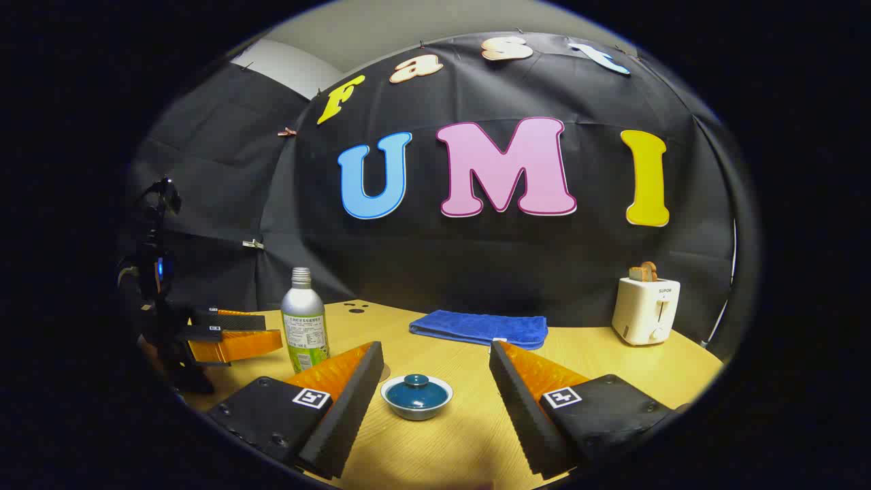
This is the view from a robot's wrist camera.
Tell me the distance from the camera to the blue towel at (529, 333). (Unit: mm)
481
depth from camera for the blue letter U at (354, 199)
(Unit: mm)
796
